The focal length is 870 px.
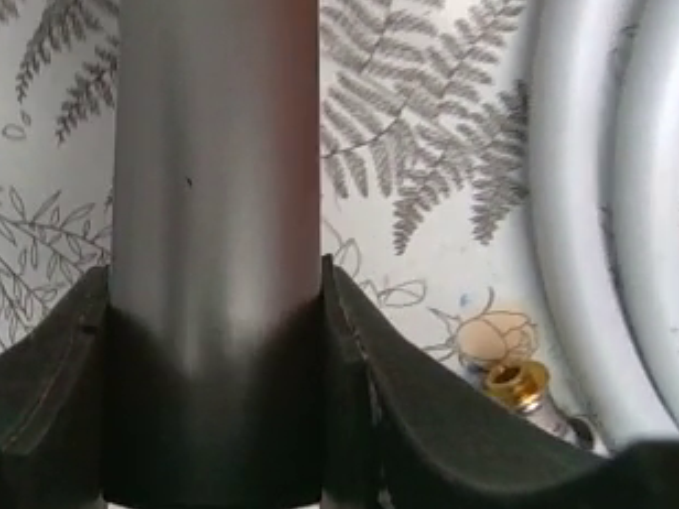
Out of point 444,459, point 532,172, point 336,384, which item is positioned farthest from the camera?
point 532,172

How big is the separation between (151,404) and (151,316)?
0.01m

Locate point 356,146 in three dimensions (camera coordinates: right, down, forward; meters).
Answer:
(0.003, -0.024, 0.193)

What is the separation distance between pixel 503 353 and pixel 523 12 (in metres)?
0.08

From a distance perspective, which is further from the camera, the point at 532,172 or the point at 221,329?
the point at 532,172

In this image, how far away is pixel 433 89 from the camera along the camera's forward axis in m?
0.19

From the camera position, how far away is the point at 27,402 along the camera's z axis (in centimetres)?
8.6

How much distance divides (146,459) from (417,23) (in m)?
0.11

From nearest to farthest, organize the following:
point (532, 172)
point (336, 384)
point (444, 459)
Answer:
point (444, 459), point (336, 384), point (532, 172)

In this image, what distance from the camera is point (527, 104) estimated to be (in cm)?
19.4

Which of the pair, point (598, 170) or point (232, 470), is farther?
point (598, 170)

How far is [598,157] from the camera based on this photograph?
7.71 inches

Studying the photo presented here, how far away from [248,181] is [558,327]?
0.11m

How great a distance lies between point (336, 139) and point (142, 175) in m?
0.07

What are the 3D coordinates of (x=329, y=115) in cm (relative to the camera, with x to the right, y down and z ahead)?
(-0.2, -3.1, 19.0)

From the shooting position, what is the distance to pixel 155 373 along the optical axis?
11.9 centimetres

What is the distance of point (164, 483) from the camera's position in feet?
0.38

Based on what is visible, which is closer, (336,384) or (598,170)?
(336,384)

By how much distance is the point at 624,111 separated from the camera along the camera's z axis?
0.624ft

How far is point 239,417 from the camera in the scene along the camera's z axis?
0.12 metres

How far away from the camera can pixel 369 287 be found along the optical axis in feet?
0.67

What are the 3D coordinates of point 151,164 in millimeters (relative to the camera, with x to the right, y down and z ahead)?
(-27, -13, 124)
